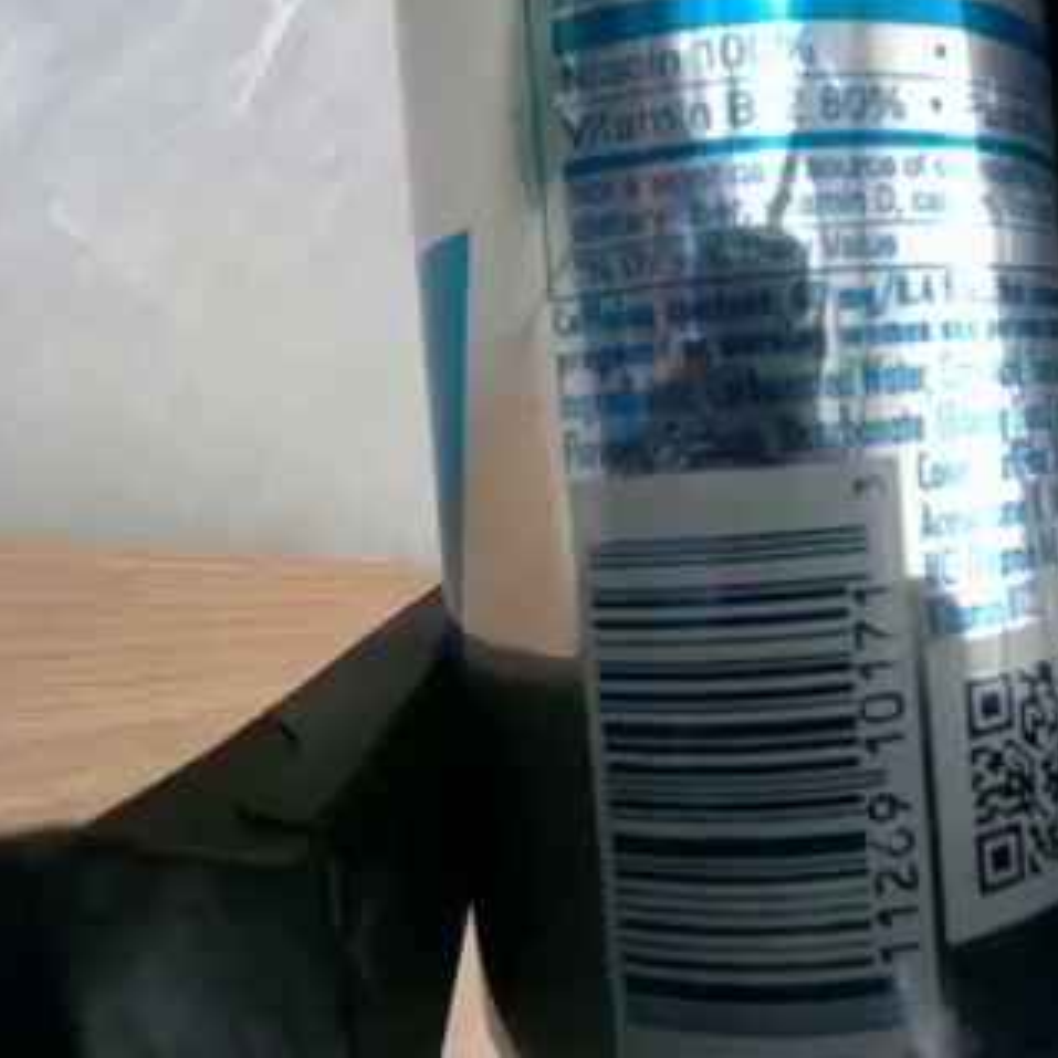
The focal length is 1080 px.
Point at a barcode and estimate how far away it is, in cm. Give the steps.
Location: (761, 741)
Edges: (605, 800), (919, 774)
Apparent span = √((919 - 605)² + (800 - 774)²) = 315 px
Real span ≈ 2.0 cm
Distance from the camera = focal length × real span / apparent span = 1080 × 2.0 / 315 = 6.9 cm
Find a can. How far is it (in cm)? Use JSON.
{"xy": [731, 74], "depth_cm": 6.7}
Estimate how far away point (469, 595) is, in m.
0.078
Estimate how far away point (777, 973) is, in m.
0.068
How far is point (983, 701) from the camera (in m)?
0.070
